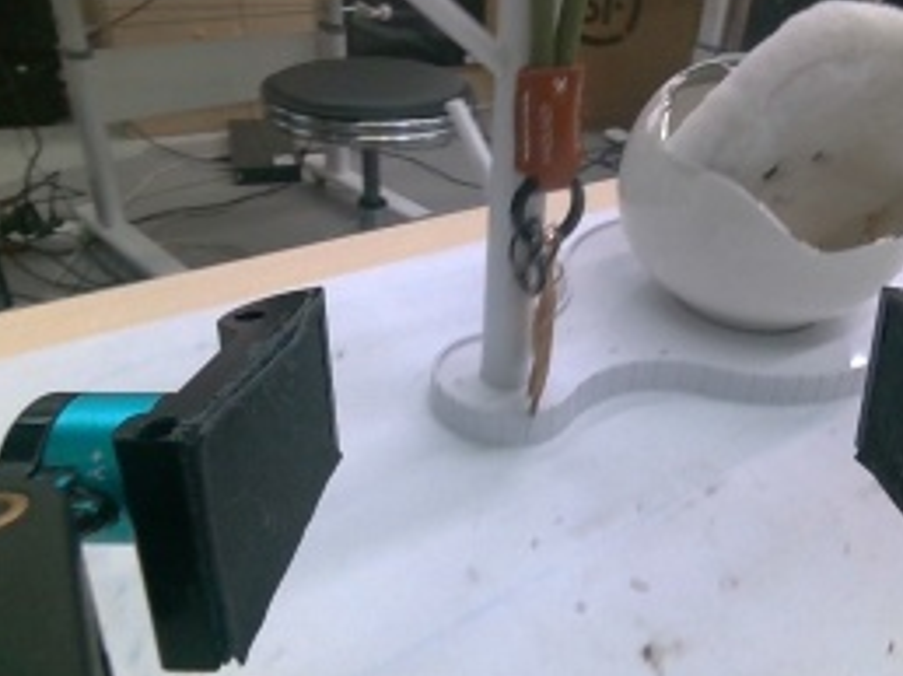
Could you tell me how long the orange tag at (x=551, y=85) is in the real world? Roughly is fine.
It's 4 cm long.
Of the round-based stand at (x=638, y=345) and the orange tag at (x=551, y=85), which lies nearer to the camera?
the orange tag
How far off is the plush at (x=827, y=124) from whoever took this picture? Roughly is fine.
The camera is 30 cm from the plush at (x=827, y=124).
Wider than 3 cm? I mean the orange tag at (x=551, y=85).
no
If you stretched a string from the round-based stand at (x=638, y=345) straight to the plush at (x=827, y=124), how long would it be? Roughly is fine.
Approximately 12 cm.
